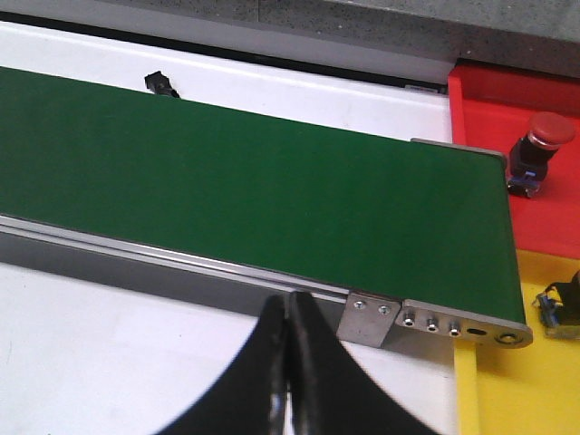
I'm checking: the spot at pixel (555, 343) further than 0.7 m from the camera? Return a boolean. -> False
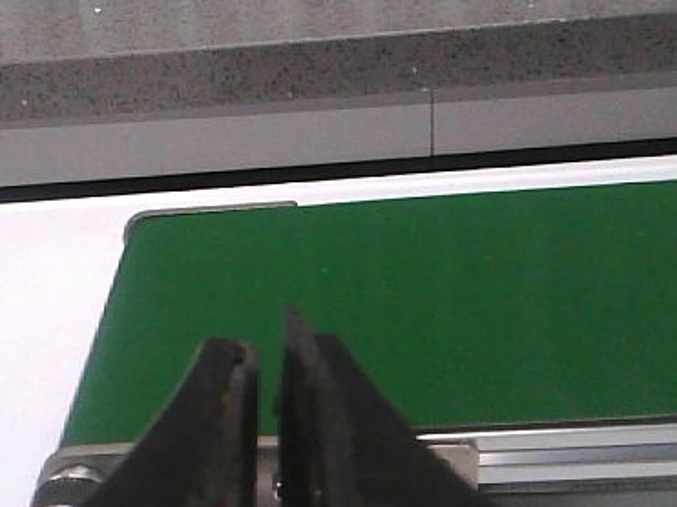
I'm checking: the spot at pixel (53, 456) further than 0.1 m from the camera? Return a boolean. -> True
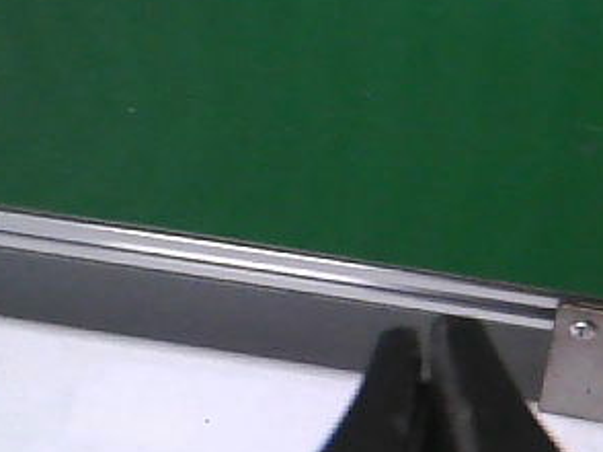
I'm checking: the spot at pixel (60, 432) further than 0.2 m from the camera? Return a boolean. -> True
